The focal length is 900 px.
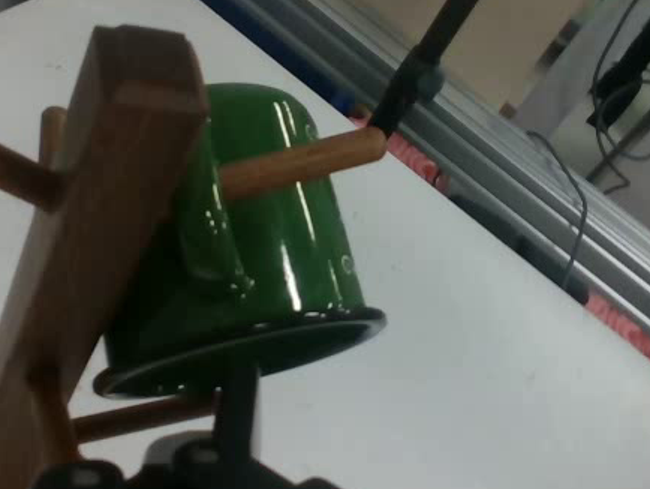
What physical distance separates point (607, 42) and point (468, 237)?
1.274 feet

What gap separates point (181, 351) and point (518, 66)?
0.737m

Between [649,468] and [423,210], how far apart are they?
0.248 meters

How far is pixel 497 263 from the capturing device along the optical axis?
723 millimetres

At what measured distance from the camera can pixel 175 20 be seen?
0.744 m

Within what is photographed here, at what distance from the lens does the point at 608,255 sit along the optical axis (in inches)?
35.72

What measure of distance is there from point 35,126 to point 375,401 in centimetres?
28.9

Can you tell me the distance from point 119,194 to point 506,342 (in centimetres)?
50.5

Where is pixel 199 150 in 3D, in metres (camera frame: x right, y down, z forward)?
(-0.031, -0.023, 0.224)

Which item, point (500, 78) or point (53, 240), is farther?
point (500, 78)

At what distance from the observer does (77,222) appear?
8.32 inches

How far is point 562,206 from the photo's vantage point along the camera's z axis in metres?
0.904

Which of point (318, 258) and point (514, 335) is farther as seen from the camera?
point (514, 335)

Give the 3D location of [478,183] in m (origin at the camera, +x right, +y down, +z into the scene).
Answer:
(0.159, -0.063, 0.939)

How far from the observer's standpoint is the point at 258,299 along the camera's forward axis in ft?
0.809

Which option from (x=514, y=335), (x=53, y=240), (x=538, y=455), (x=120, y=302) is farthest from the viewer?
(x=514, y=335)

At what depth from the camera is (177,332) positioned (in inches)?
9.62

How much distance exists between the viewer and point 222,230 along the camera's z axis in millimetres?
228

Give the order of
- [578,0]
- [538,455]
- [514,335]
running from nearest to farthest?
[538,455] → [514,335] → [578,0]

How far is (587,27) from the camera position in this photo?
99.3 cm

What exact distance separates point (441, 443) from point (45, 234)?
1.347 feet

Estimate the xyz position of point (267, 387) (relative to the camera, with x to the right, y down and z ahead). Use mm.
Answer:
(-35, 87, 554)

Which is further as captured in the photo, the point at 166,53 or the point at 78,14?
the point at 78,14
